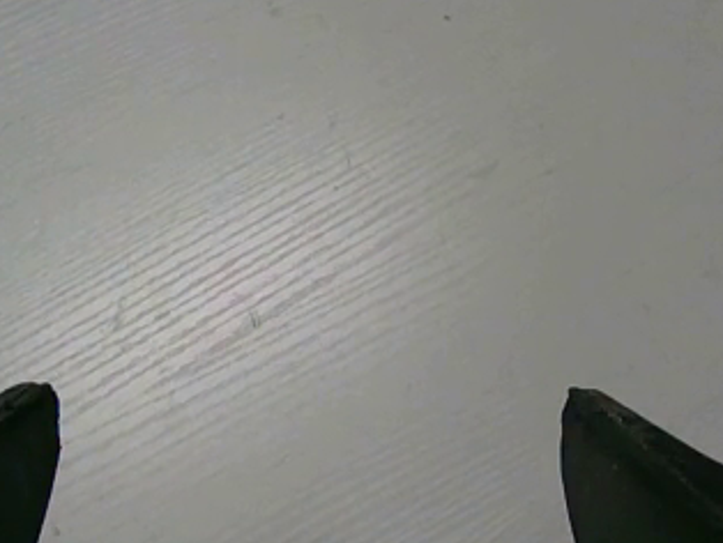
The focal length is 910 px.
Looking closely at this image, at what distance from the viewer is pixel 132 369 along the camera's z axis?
312 millimetres

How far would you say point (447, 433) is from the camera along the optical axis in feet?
1.040

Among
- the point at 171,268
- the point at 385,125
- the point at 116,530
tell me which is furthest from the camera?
the point at 385,125

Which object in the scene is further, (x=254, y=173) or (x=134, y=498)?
(x=254, y=173)

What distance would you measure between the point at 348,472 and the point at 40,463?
0.592 ft

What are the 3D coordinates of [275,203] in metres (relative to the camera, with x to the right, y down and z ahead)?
(-0.032, -0.025, 0.332)

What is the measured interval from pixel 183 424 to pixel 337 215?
94 millimetres

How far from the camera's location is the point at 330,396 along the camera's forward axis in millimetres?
316

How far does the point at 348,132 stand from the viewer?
34.2cm

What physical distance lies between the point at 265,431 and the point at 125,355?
0.056 m

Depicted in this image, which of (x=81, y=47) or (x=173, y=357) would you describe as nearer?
(x=173, y=357)

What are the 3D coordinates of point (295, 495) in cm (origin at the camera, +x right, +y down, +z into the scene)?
(-2.3, 7.7, 30.6)

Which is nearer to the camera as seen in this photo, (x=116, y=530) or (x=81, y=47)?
(x=116, y=530)

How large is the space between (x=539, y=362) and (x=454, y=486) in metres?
0.055

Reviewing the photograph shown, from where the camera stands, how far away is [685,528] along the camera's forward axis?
9.5cm

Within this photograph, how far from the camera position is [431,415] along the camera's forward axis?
31.8cm

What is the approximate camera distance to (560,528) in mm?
312

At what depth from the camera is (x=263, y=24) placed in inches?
13.79

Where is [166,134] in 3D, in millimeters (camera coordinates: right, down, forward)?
(-72, -50, 335)

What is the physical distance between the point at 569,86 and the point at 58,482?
0.784ft

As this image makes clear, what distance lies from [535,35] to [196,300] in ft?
0.551

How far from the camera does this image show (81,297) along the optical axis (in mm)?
317

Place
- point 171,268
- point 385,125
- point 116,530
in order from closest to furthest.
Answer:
point 116,530 → point 171,268 → point 385,125
